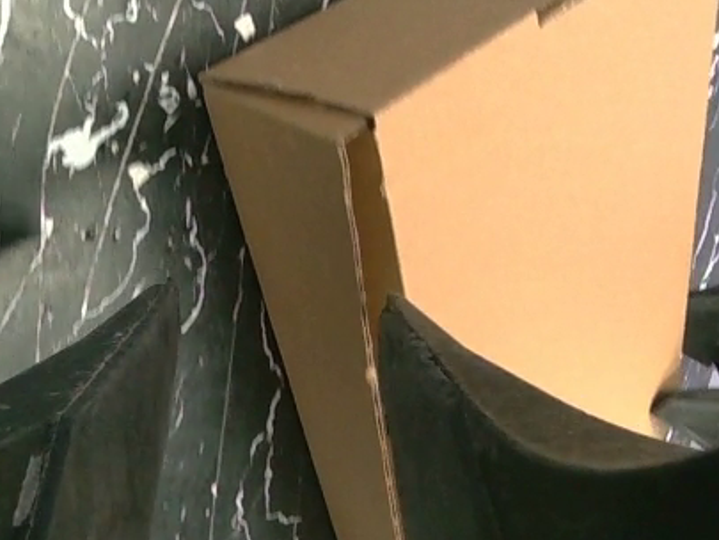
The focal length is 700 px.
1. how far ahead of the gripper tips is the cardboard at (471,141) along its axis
About 3.9 centimeters
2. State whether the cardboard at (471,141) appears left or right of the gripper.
Right
